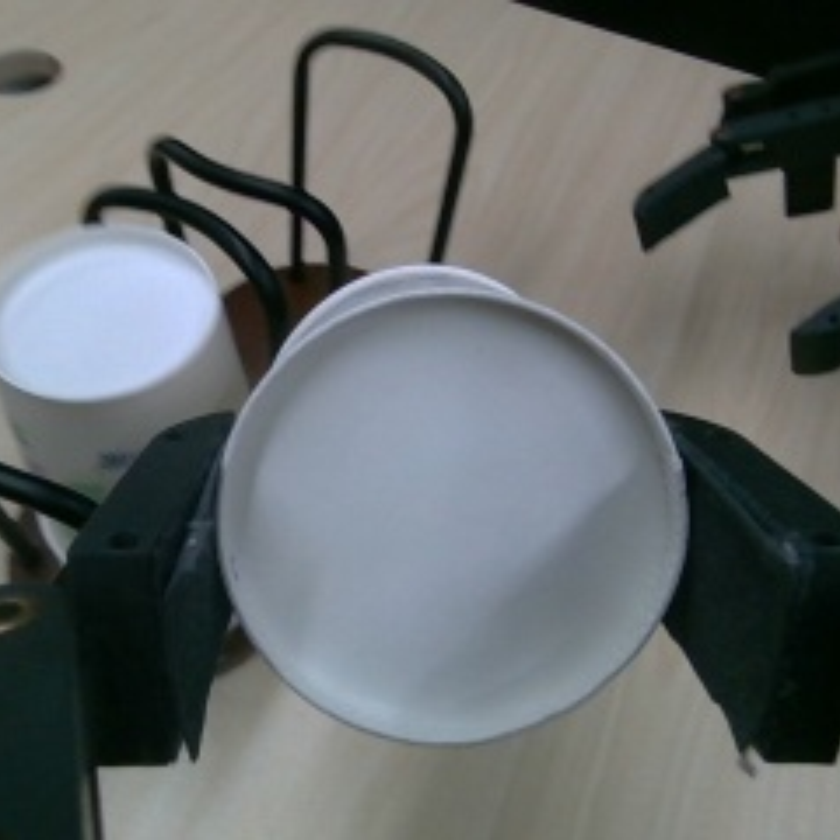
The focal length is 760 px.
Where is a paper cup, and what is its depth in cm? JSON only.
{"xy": [103, 323], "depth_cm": 16.3}
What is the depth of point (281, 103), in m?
0.446
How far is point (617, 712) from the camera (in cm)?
25.5
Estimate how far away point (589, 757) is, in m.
0.246
